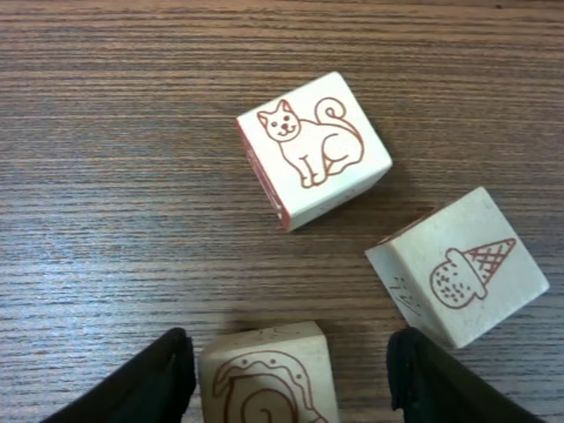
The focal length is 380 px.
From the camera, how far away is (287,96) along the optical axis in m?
0.099

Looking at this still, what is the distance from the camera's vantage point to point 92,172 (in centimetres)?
12.8

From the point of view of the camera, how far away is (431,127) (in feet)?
0.428

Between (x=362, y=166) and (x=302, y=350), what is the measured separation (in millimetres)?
47

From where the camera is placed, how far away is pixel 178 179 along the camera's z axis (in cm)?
12.7

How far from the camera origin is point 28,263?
0.402 feet

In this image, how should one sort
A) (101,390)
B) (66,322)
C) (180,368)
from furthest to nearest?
(66,322) > (180,368) > (101,390)

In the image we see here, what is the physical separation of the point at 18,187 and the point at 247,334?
0.090 meters

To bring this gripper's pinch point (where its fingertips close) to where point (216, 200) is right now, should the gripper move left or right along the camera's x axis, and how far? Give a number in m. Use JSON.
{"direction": "left", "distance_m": 0.024}

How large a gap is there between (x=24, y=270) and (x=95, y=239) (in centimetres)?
2.4

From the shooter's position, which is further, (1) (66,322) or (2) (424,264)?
(1) (66,322)

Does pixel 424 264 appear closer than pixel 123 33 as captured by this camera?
Yes

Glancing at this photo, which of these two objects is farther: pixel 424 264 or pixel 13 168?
pixel 13 168

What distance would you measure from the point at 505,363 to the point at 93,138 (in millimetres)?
152

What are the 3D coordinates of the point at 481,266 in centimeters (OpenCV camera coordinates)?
(4.9, 1.3, 9.1)

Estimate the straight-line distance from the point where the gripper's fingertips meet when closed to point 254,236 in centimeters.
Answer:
4.0

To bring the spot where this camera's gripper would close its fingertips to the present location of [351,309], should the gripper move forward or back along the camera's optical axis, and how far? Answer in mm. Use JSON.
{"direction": "forward", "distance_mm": 24}

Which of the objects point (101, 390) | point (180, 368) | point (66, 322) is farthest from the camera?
point (66, 322)

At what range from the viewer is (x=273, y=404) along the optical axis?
85mm

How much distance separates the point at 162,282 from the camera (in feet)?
0.396

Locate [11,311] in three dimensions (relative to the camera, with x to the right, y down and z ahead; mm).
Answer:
(-83, 31, 120)

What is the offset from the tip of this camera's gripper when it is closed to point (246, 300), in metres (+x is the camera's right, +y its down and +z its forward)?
(-0.014, -0.006, 0.025)

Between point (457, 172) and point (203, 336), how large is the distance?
9.9 cm

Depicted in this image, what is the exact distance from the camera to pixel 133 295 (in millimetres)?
120

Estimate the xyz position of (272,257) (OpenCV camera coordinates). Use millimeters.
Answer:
(-3, 15, 122)

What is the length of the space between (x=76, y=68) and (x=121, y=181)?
4.5 centimetres

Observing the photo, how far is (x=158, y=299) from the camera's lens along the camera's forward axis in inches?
4.72
